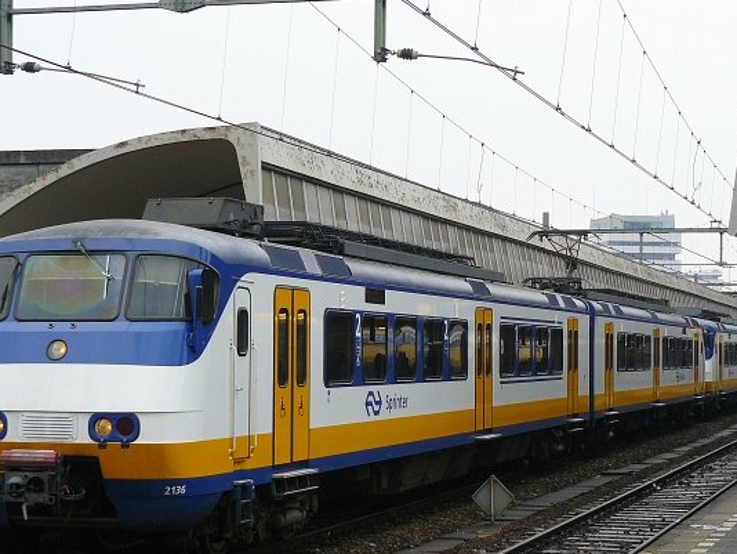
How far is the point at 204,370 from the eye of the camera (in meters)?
12.0

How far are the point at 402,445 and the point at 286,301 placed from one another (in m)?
3.83

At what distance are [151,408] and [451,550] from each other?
14.6 feet

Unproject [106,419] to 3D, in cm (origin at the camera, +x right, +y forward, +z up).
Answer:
(-208, 1169, -113)

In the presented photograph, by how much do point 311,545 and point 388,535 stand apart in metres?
1.28

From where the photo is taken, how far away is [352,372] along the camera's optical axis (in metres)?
15.3

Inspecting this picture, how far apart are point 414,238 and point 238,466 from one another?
62.3 feet

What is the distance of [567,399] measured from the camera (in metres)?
24.8

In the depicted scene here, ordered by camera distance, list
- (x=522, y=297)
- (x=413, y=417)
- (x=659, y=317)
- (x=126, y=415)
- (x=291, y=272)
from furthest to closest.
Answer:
(x=659, y=317) → (x=522, y=297) → (x=413, y=417) → (x=291, y=272) → (x=126, y=415)

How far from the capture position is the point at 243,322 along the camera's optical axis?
41.9ft

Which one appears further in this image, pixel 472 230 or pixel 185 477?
pixel 472 230

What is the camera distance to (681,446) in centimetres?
3170

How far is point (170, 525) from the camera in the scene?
12.0m

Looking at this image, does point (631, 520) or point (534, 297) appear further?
point (534, 297)

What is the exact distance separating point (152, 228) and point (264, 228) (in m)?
2.41

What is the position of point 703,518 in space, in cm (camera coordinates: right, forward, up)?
(392, 1722, -283)

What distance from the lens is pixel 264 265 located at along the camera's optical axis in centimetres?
1326

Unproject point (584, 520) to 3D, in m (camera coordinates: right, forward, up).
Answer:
(2.53, 17.24, -2.85)

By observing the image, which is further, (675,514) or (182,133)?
(182,133)

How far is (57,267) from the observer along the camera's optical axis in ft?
40.8

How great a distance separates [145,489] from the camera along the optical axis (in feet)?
38.4

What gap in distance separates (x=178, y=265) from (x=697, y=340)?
27.7 meters

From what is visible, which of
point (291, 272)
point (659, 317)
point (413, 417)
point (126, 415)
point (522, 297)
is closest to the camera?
point (126, 415)
